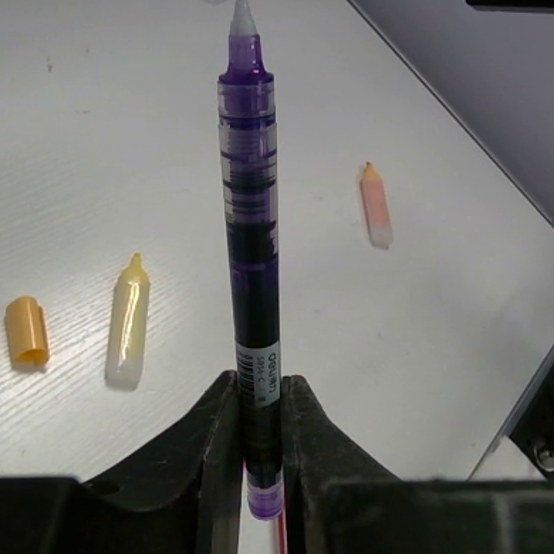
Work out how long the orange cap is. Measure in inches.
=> 1.9 inches
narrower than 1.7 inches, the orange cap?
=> yes
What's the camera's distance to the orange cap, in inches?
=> 13.9 inches
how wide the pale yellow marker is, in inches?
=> 1.0 inches
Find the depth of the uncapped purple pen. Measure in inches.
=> 4.1 inches
